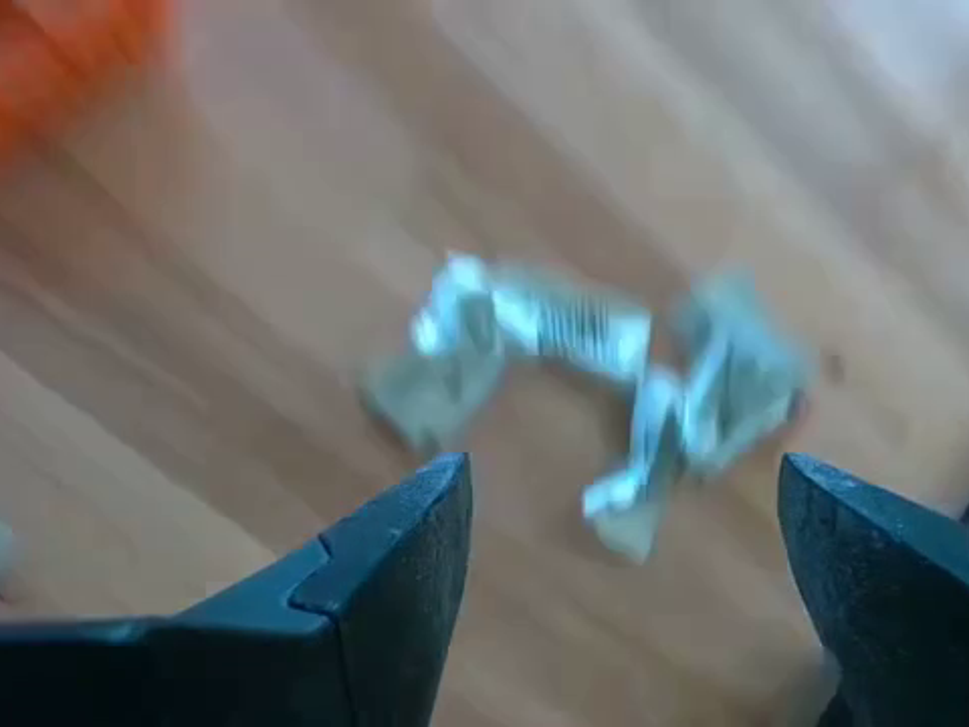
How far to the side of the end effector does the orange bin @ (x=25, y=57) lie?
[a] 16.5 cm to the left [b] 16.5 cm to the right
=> [a]
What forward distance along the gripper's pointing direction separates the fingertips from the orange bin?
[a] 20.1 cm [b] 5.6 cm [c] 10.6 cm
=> [c]
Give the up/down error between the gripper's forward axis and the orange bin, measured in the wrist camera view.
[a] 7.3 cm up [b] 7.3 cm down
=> [a]
